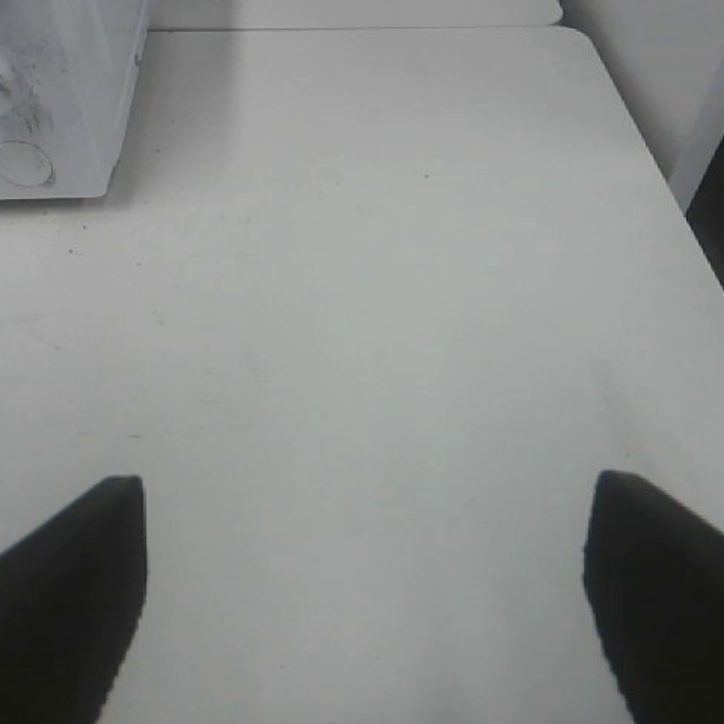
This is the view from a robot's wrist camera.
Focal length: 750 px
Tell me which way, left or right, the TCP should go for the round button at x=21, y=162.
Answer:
left
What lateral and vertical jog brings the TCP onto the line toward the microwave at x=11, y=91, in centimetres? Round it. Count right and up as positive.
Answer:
-19, 5
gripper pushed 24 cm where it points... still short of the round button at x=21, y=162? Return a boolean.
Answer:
True
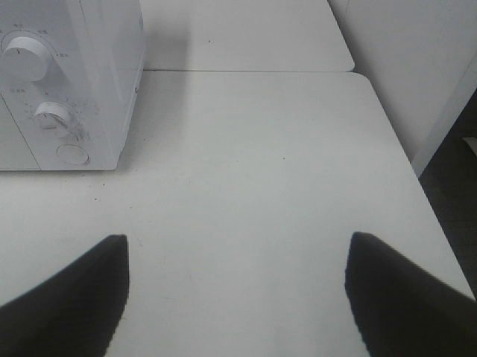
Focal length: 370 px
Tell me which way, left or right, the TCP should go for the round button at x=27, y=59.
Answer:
left
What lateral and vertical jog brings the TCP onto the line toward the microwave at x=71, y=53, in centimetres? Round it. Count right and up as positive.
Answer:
-15, 4
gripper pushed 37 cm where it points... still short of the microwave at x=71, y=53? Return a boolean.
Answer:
False
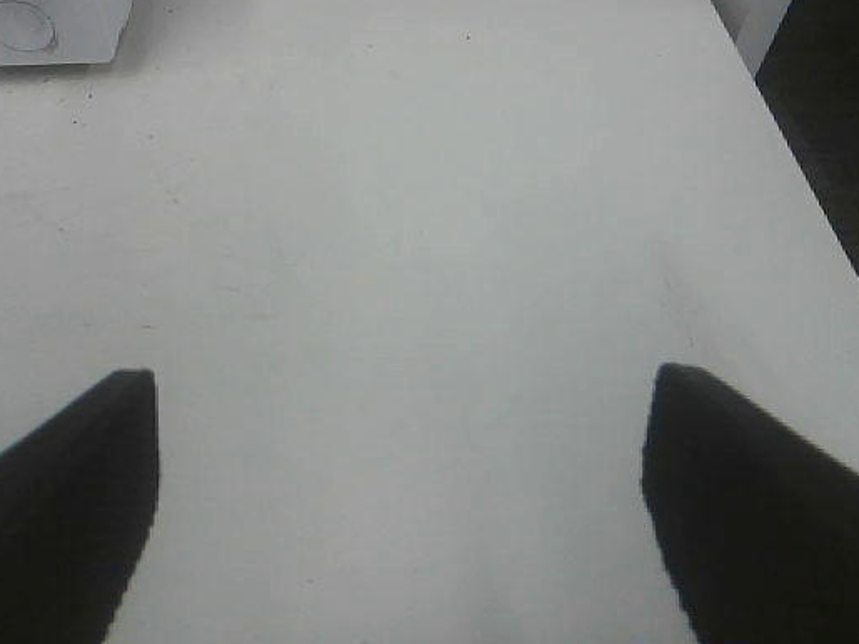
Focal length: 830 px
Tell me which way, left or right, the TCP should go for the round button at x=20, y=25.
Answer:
left
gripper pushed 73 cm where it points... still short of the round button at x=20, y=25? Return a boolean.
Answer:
False
